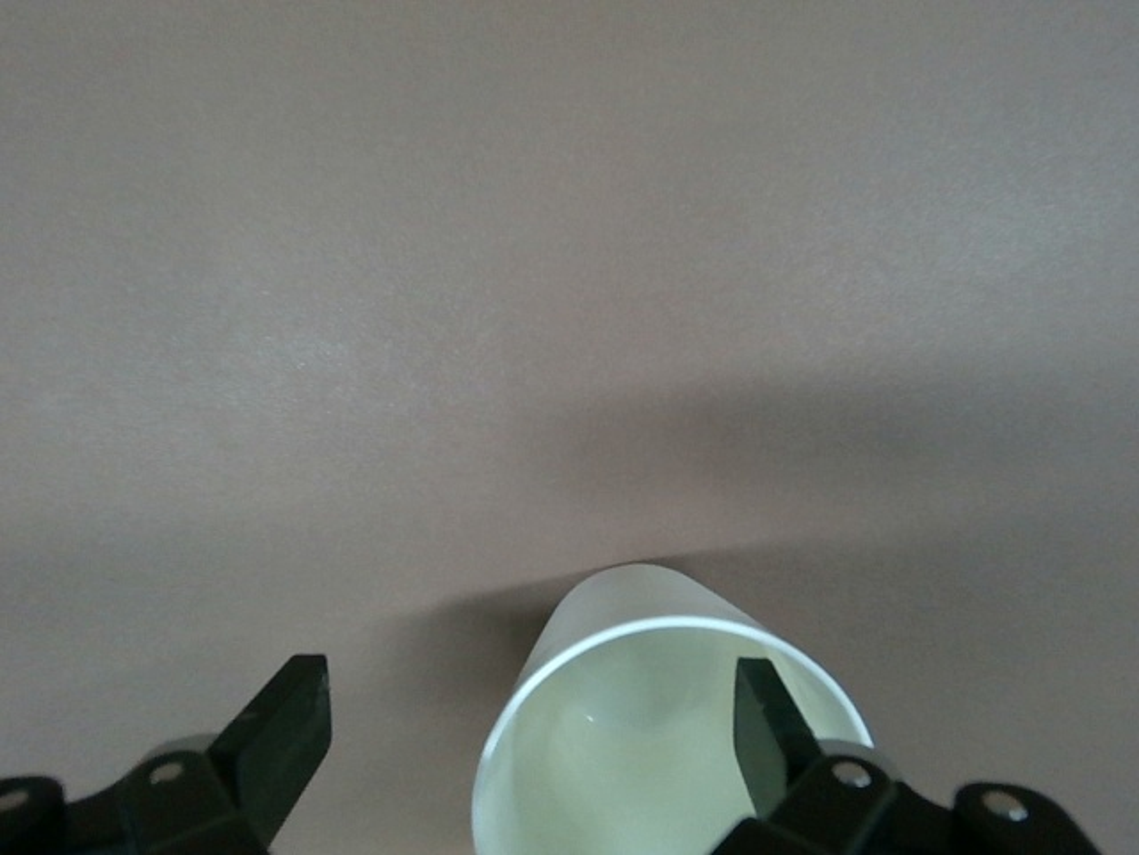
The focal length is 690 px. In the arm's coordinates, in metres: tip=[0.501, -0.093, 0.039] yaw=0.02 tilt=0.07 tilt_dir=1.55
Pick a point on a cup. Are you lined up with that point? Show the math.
Cup: pixel (623, 749)
Spot straight below the gripper: (541, 633)
Gap right in the picture ~ 0.024 m
Gap up in the picture ~ -0.032 m
Picture right, in the arm's axes = (cos(yaw), sin(yaw)) = (cos(0.02), sin(0.02)) = (1.000, 0.020)
Picture up, in the arm's axes = (-sin(yaw), cos(yaw)) = (-0.020, 1.000)
Move = gap right * picture right + gap up * picture up = 0.024 * (1.000, 0.020) + (-0.032) * (-0.020, 1.000) = (0.025, -0.032) m
Goal = tip + move = (0.501, -0.093) + (0.025, -0.032) = (0.526, -0.125) m
Length of the move = sqrt(0.025**2 + (-0.032)**2) = 0.041 m
Lined up (within 0.02 m)? 0.041 >= 0.02, so no
